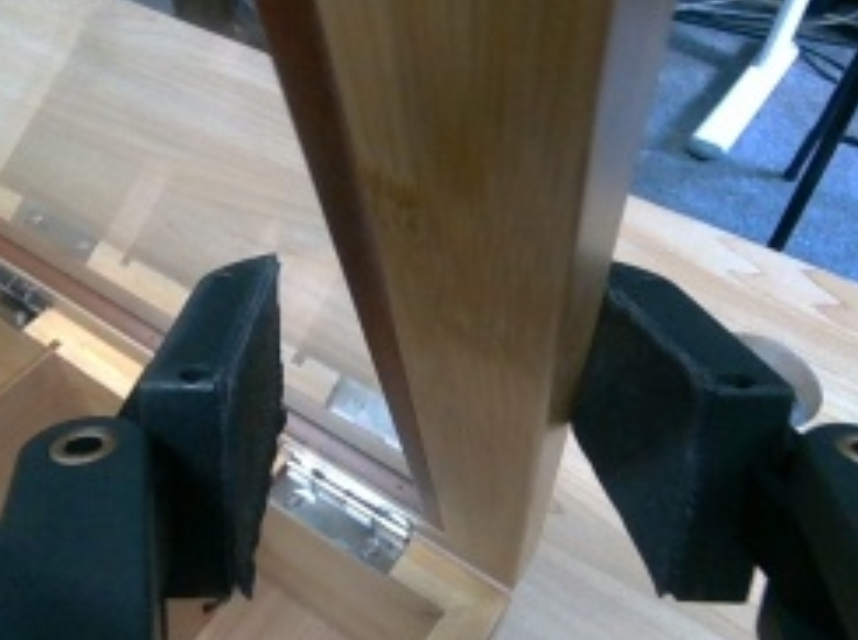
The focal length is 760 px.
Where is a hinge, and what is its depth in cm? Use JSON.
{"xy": [341, 508], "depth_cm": 19.7}
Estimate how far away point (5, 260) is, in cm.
25.3
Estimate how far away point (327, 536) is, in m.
0.193
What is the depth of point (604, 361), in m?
0.092
